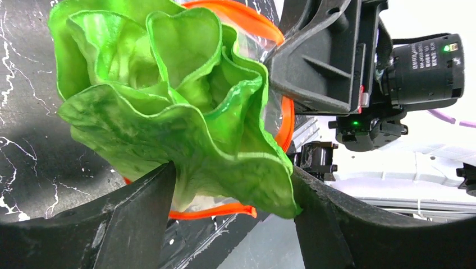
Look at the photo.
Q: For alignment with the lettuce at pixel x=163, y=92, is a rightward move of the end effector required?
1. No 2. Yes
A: 1
